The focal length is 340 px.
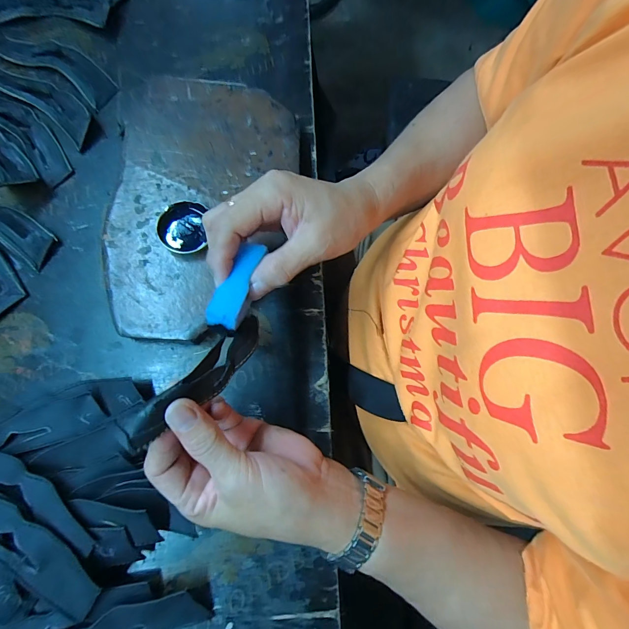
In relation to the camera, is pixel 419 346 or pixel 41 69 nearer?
pixel 419 346

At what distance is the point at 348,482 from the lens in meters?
0.232

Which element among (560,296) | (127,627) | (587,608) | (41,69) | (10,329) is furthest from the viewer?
(41,69)

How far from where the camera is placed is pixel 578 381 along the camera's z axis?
0.148 metres

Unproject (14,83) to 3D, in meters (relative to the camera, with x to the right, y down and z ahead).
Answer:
(-0.321, -0.247, 0.359)

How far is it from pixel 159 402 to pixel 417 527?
18.8 centimetres

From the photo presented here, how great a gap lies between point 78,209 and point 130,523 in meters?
0.289

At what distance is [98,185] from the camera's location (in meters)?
0.339

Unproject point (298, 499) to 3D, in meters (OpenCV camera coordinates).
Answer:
(-0.009, 0.108, 0.197)

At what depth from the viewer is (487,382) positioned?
18.0 cm

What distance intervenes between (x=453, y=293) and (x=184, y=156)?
0.281 m

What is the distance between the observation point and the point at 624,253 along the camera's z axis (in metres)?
0.143

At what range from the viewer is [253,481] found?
0.624 feet

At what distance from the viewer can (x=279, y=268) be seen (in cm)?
22.2

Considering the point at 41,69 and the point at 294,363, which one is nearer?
the point at 294,363

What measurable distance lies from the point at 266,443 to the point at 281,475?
0.039 metres

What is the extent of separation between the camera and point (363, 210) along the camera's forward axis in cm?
23.4

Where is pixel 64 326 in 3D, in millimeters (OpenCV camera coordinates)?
(-226, 11, 304)

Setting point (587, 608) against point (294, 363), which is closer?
point (587, 608)

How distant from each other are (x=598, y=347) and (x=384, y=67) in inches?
58.67

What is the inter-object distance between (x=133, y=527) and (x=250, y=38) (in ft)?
1.643

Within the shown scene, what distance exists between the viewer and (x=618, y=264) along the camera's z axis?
0.144m

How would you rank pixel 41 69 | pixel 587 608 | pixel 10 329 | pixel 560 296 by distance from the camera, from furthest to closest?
pixel 41 69 → pixel 10 329 → pixel 587 608 → pixel 560 296
